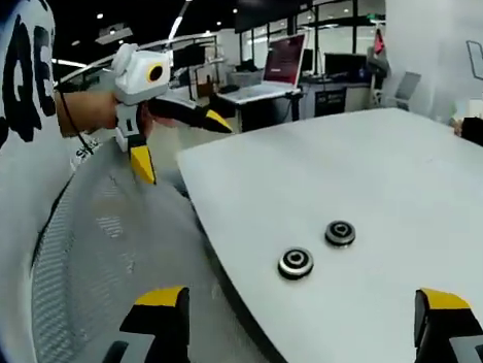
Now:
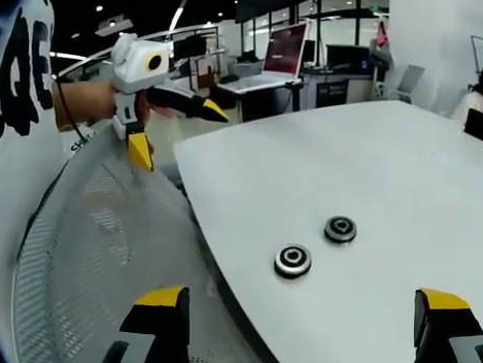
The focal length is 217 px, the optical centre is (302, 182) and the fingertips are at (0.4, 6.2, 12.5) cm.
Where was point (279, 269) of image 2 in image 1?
[283, 271]
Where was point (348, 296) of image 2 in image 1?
[349, 295]
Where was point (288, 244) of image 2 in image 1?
[291, 247]
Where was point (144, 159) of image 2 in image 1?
[147, 173]
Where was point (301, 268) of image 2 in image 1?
[303, 269]
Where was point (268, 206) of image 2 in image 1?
[270, 212]
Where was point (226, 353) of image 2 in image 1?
[233, 354]
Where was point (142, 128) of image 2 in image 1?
[144, 140]
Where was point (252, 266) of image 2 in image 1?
[257, 269]
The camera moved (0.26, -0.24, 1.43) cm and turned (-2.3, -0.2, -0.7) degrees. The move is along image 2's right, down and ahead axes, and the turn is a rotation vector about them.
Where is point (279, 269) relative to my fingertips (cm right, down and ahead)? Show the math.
In image 1: (283, 271)
Lens distortion: small
With the camera's turn undone = (283, 271) rotated by (2.3, 0.2, 0.7) degrees = (283, 261)
Disparity in y = 261 - 269 = -8 px, too small to triangulate
Depth by eye ≈ 23.5 cm
Right of the camera ≈ -2.7 cm
Down from the camera ≈ 10.0 cm
Offset = (right, down, depth) - fingertips = (-2.7, 10.0, 23.5) - (0.4, 6.2, 12.5) = (-3.1, 3.8, 11.0) cm
Between the fingers? no
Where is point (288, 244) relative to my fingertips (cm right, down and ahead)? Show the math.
In image 1: (291, 247)
Lens distortion: small
With the camera's turn undone = (291, 247) rotated by (2.3, 0.2, 0.7) degrees = (291, 237)
Disparity in y = 237 - 244 = -7 px, too small to triangulate
Depth by eye ≈ 25.9 cm
Right of the camera ≈ -1.7 cm
Down from the camera ≈ 7.6 cm
Offset = (right, down, depth) - fingertips = (-1.7, 7.6, 25.9) - (0.4, 6.2, 12.5) = (-2.1, 1.4, 13.4) cm
Between the fingers? no
